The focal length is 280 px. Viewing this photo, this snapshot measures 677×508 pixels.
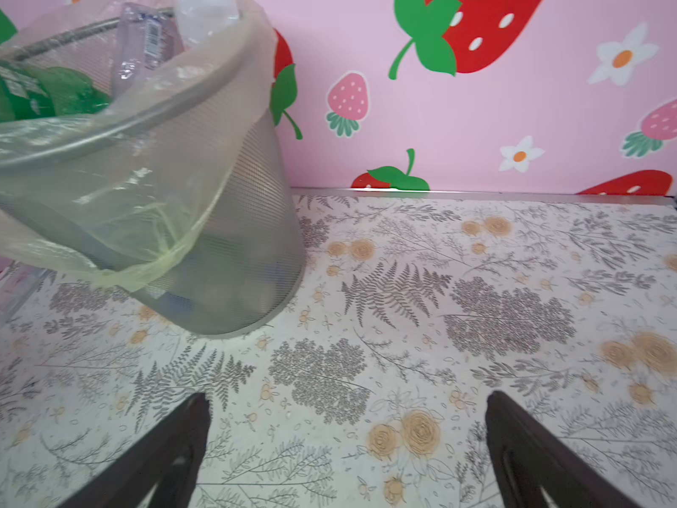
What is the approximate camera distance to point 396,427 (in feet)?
1.007

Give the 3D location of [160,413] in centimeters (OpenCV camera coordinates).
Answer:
(-21.0, 17.7, 35.0)

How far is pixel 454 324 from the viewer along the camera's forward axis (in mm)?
360

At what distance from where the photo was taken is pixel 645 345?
0.316 m

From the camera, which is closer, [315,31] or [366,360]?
[366,360]

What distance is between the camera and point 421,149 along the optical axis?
0.472 meters

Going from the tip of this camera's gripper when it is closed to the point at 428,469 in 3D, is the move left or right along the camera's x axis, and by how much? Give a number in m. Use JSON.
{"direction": "right", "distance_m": 0.087}

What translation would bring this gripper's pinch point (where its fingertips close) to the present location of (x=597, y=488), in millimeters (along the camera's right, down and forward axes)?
(51, -3, -38)

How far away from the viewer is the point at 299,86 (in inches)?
17.09

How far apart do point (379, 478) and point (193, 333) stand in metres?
0.289

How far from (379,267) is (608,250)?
0.322m

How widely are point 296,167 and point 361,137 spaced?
141mm

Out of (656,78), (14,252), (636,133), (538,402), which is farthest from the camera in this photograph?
(636,133)

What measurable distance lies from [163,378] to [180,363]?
2.3 cm

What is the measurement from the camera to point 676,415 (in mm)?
276

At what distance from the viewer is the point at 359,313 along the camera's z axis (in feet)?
1.273

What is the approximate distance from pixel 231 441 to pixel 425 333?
0.251 metres

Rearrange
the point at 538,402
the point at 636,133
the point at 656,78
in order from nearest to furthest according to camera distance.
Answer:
1. the point at 538,402
2. the point at 656,78
3. the point at 636,133

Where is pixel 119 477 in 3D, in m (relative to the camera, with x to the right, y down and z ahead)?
(-0.047, 0.045, 0.064)

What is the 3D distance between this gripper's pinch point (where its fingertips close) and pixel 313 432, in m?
0.259

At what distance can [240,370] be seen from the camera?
0.366 meters

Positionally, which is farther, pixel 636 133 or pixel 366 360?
pixel 636 133

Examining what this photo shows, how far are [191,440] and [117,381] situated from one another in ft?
1.288

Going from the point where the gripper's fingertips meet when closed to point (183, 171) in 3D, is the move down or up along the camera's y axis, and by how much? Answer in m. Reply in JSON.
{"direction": "up", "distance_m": 0.100}

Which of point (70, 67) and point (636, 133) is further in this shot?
point (636, 133)

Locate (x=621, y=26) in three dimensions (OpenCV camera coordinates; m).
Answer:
(0.325, -0.244, 0.309)

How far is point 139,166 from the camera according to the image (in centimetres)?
17.4
